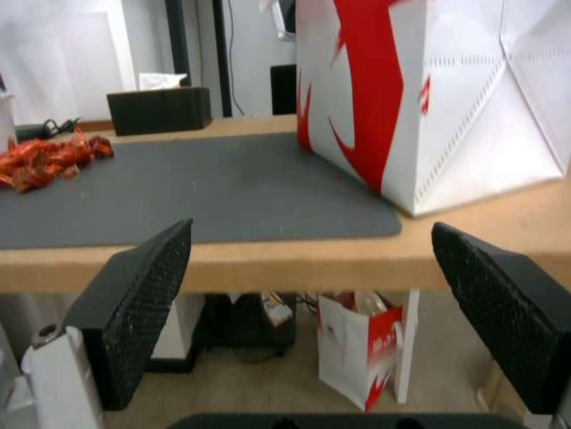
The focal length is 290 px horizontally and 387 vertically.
Depth estimate for the spot at pixel (x=408, y=44), please. Tell me briefly. Somewhere near 0.222 m.
I need to know if the spot at pixel (x=173, y=329) is closer than 3 m to the camera. yes
So how far away from us is the spot at pixel (x=99, y=321) in this picture? Tell me briefly. About 0.066 m.
Is the spot at pixel (x=34, y=179) nearer than 0.9 m to the camera or not? yes
Please report the distance between the lens and the spot at pixel (x=304, y=148). Answer in a sentence. Its depth is about 0.474 m.
Depth estimate for the spot at pixel (x=536, y=20), please. Answer in a sentence. It's 0.244 m away.
Find the distance between the spot at pixel (x=412, y=181) and the camera. Tell me briefly. About 0.243 m.
